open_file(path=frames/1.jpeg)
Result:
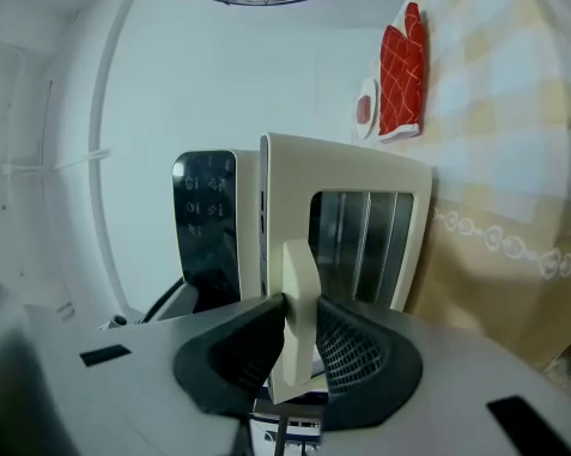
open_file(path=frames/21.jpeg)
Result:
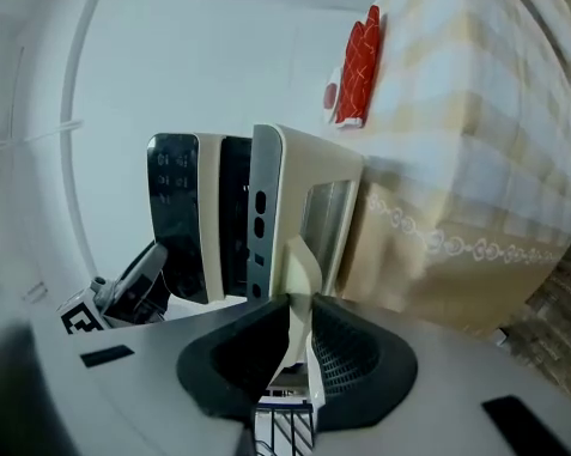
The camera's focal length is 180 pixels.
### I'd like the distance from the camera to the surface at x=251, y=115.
Roughly 0.546 m

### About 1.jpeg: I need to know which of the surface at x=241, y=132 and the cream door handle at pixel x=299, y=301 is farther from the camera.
The surface at x=241, y=132

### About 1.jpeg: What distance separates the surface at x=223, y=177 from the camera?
Roughly 0.146 m

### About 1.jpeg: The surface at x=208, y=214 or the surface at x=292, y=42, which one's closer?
The surface at x=208, y=214

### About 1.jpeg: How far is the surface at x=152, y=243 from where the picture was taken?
Roughly 0.783 m

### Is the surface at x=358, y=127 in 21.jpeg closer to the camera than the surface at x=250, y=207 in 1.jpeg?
No

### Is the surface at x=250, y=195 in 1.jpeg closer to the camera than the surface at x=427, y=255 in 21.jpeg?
No

